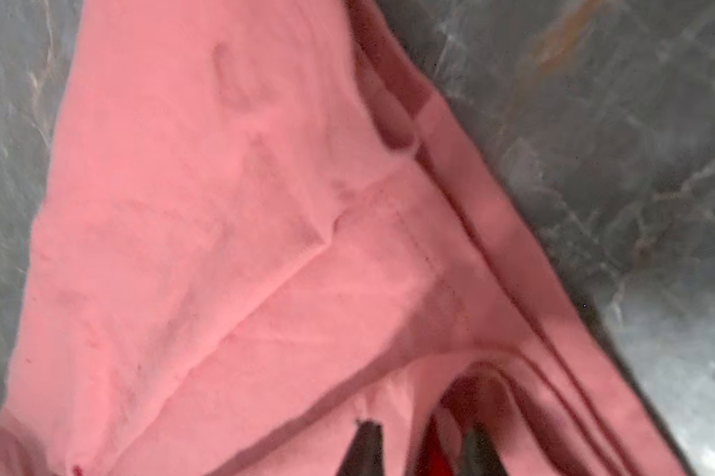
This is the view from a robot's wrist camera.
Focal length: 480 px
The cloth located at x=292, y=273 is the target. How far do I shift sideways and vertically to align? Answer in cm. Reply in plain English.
I'd say 3.5 cm to the left and 0.3 cm up.

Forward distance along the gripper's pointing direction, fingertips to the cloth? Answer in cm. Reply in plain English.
Around 4.8 cm to go.

